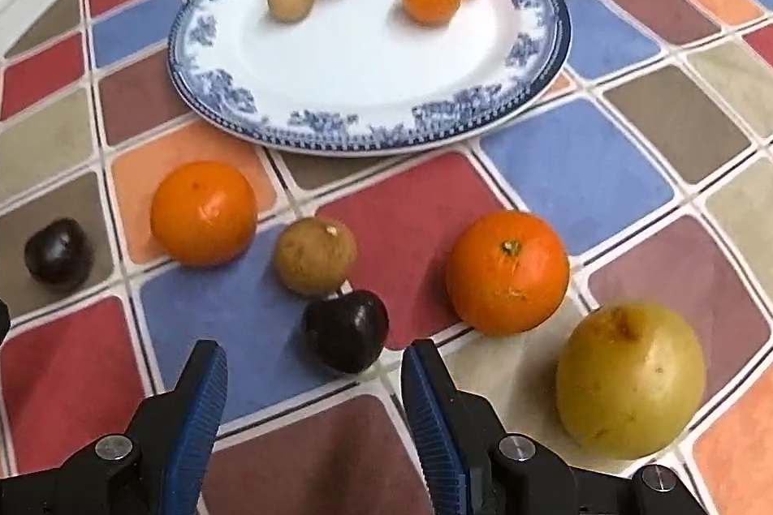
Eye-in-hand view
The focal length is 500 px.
What's the actual width across the brown fruit?
I'd put it at 27 millimetres.
How far away from the viewer does the brown fruit sit?
Approximately 164 millimetres.
Which one's further back, the yellow pear or the blue-rimmed white plate?
Looks like the blue-rimmed white plate.
